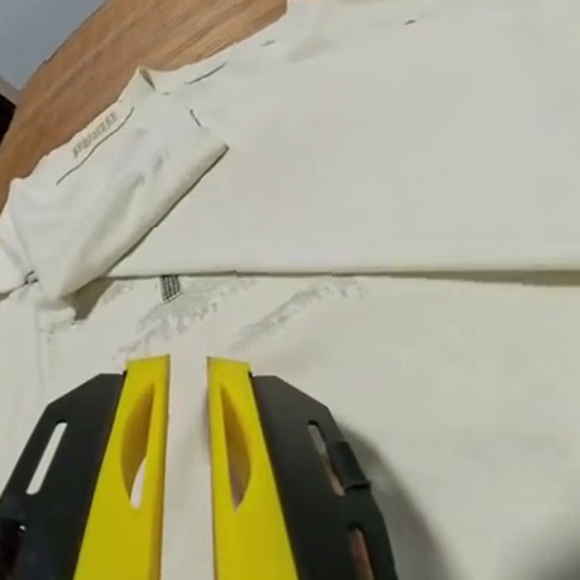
How much depth separates the spot at (536, 200) from the spot at (223, 216)? Write numbers in words.
=> Four inches
How much depth separates the spot at (351, 46) from the spot at (60, 122)? Write numbers in words.
=> Fourteen inches
How much depth separates the spot at (301, 52) from the spot at (145, 11)? Write numbers in words.
=> Eighteen inches
What's the range from the camera to the spot at (286, 67)? Write numbers in words.
=> Fourteen inches
Find the real distance, not the image one, between the spot at (301, 52) and the spot at (536, 200). Write numbers in words.
=> Ten inches
What's the spatial distance between the spot at (60, 122) and the spot at (351, 46)? Write numbers in words.
=> Twenty-four inches
